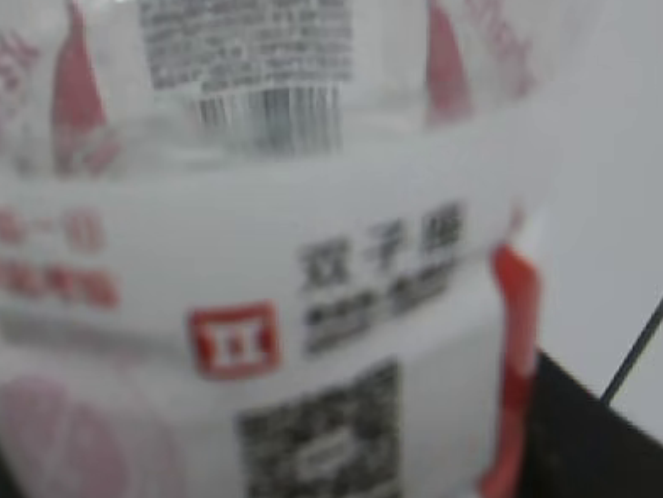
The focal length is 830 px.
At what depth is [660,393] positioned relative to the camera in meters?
0.328

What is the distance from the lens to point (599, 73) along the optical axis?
300 mm

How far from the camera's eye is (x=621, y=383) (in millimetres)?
334

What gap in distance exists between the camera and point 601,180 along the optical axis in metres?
0.313

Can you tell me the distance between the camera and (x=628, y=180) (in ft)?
1.008

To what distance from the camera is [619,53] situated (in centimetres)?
29.4

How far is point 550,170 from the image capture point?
320 mm

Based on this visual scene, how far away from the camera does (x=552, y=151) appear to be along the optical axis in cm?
31.8

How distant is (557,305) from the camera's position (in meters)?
0.339
